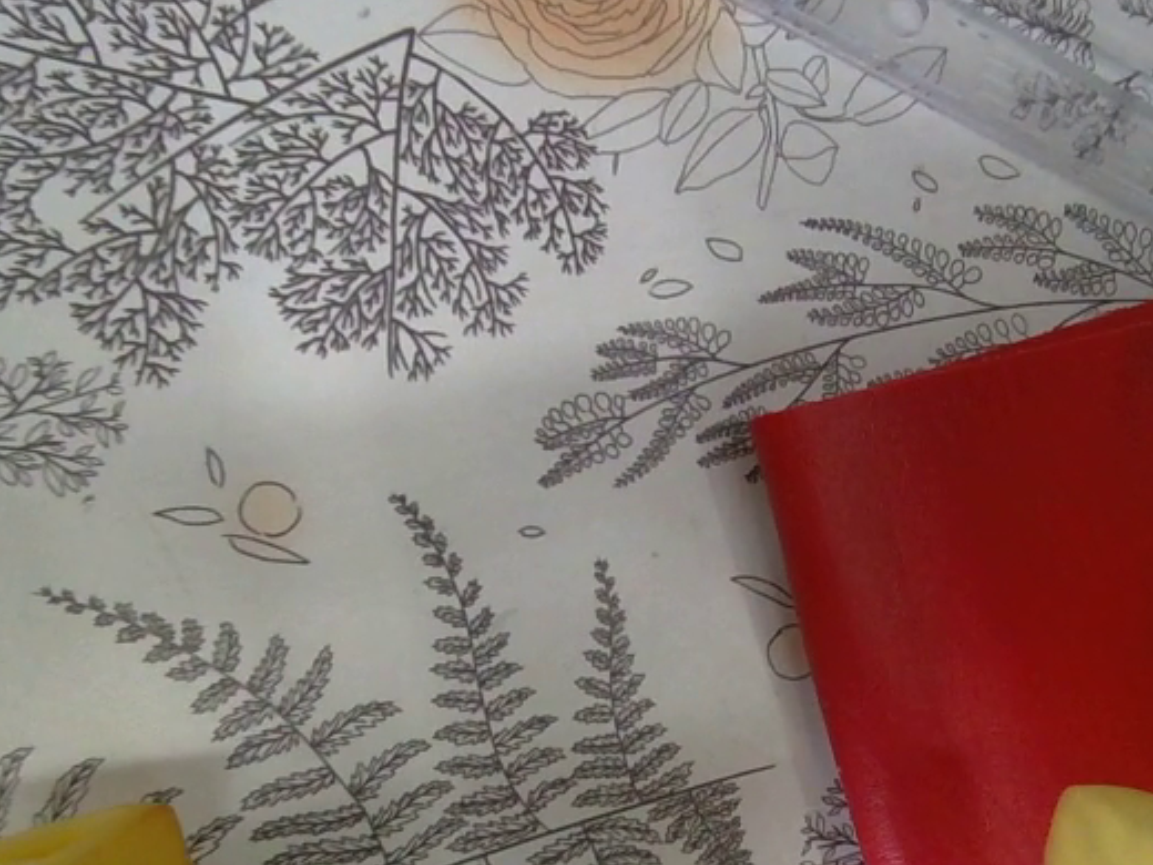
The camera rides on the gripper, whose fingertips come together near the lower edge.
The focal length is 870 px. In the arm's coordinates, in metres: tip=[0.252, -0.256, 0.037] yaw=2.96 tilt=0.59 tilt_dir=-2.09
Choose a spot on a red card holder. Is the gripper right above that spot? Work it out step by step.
Red card holder: at (1023, 531)
Where the gripper would land: (579, 797)
Offset right in the picture: about 0.059 m
Offset up in the picture: about 0.035 m
Picture right, in the arm's axes = (cos(yaw), sin(yaw)) = (cos(2.96), sin(2.96)) = (-0.984, 0.181)
Picture up, in the arm's axes = (-sin(yaw), cos(yaw)) = (-0.181, -0.984)
Move = offset right * picture right + offset up * picture up = 0.059 * (-0.984, 0.181) + 0.035 * (-0.181, -0.984) = (-0.064, -0.024) m
Target = tip + move = (0.252, -0.256) + (-0.064, -0.024) = (0.188, -0.280) m
Distance to move = sqrt((-0.064)^2 + (-0.024)^2) = 0.068 m
Lined up (within 0.02 m)? 0.068 >= 0.02, so no
